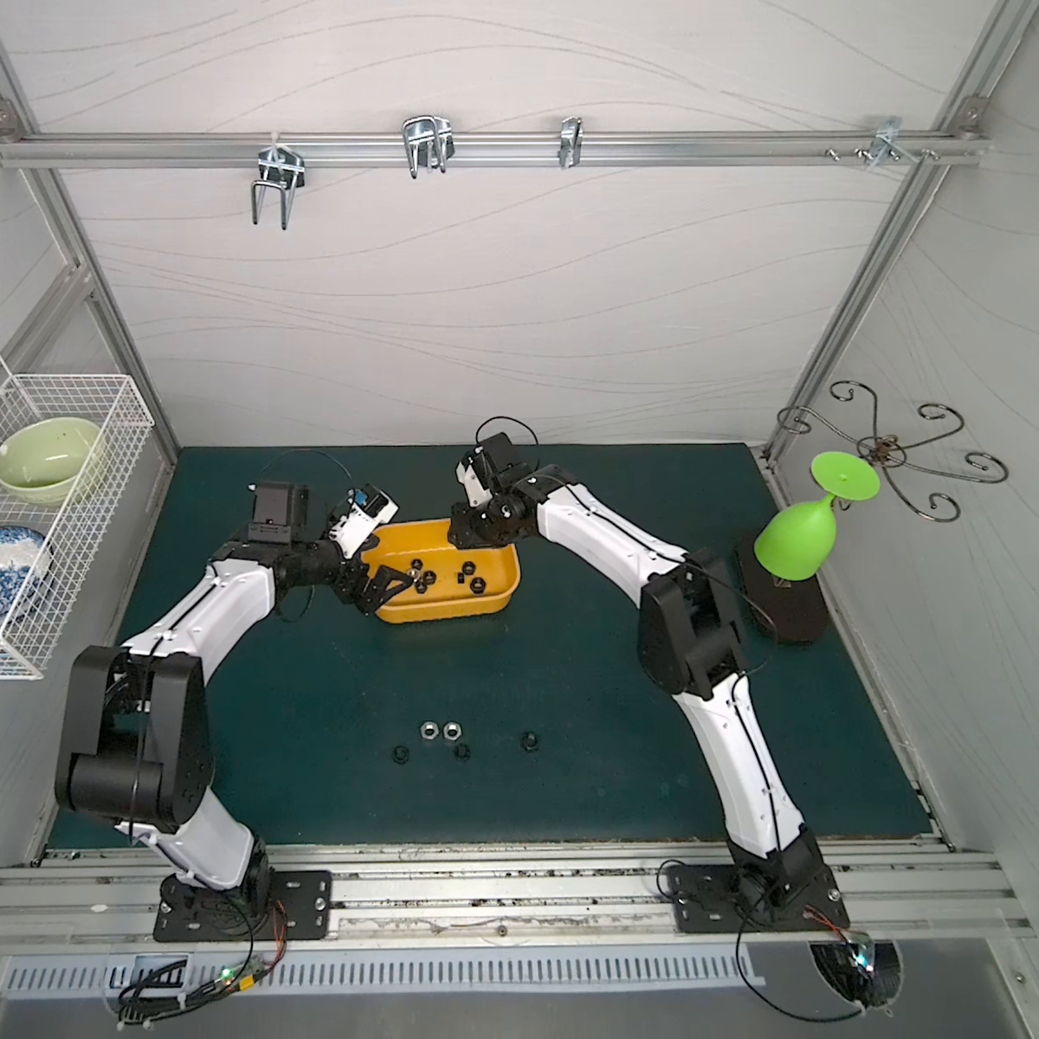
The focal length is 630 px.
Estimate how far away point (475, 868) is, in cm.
78.5
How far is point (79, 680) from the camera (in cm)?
46.9
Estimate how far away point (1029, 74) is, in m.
0.752
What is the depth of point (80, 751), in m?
0.463
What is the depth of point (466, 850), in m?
0.818
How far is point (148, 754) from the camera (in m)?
0.460
